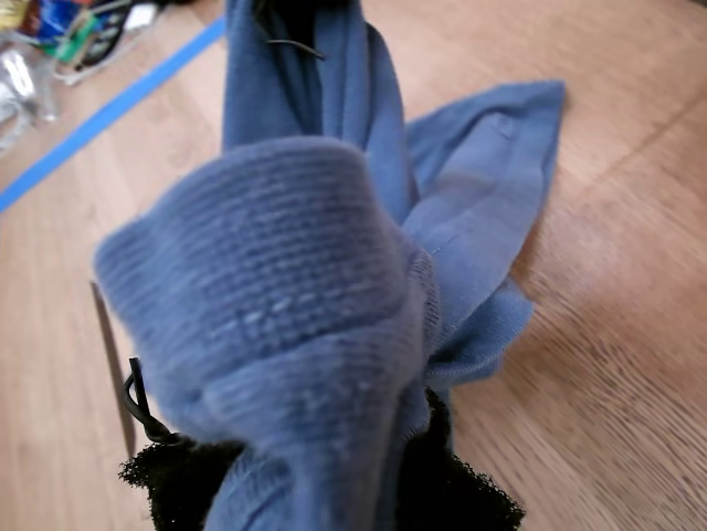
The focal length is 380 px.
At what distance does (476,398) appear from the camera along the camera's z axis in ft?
0.847

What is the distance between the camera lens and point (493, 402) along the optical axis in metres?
0.257
